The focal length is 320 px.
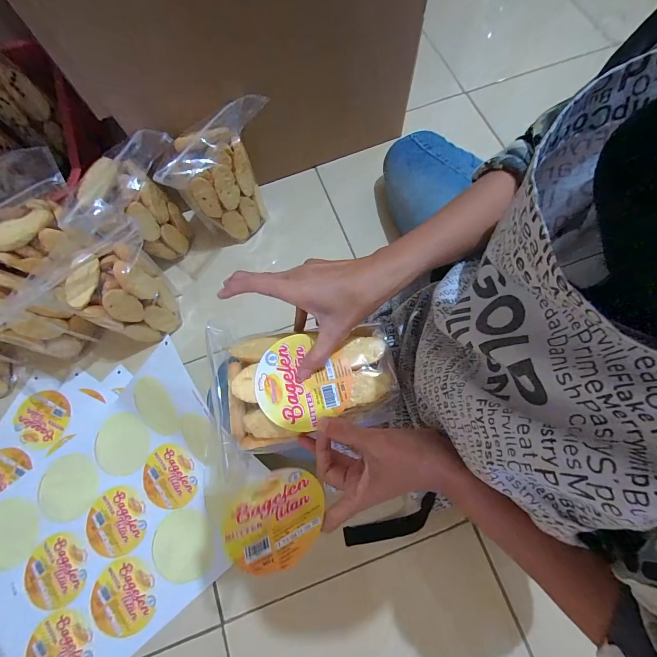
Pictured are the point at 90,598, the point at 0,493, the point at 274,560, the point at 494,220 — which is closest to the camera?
the point at 274,560

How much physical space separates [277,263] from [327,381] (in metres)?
0.393

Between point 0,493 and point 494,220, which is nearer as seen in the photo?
point 494,220

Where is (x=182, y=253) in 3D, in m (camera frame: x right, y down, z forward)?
(-0.286, -0.148, 0.634)

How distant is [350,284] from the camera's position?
29.5cm

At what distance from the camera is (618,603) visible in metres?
0.220

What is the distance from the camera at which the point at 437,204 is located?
526mm

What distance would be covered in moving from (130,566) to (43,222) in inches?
20.77

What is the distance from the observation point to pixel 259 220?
2.096 ft

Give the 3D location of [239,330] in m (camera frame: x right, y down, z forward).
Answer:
(-0.176, 0.004, 0.638)

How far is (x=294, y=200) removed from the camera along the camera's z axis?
0.686 meters

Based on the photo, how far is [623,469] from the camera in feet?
0.444

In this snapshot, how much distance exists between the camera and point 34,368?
58.3 centimetres

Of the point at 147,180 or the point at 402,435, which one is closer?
the point at 402,435

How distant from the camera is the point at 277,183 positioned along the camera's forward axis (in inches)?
27.12

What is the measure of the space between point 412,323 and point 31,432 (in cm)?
65.6

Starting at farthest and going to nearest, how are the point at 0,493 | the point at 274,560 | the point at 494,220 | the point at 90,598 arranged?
the point at 0,493, the point at 90,598, the point at 494,220, the point at 274,560

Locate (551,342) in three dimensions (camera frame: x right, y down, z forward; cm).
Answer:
(12.9, 0.8, 18.7)

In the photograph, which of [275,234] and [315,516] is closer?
[315,516]

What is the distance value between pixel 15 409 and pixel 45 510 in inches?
7.20

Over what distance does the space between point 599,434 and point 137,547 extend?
2.007 ft

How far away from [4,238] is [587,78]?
3.939ft

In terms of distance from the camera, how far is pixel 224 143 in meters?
0.505
